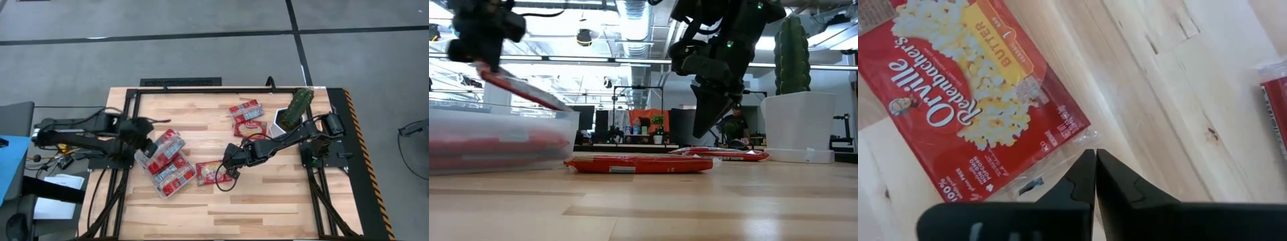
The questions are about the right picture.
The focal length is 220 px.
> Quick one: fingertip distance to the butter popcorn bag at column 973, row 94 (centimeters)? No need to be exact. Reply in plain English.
The distance separating the butter popcorn bag at column 973, row 94 from the fingertips is 9 cm.
